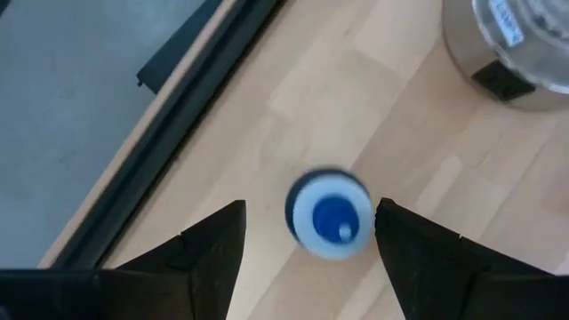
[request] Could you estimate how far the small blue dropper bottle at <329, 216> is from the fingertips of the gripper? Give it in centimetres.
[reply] 1.7cm
